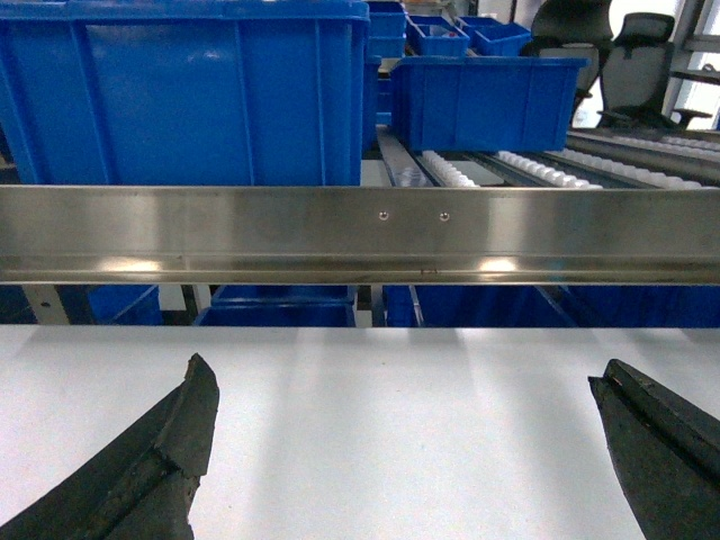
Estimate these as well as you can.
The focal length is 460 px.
you're the gripper. is the large deep blue crate at <179, 100> less than 20 in from your fingertips?

Yes.

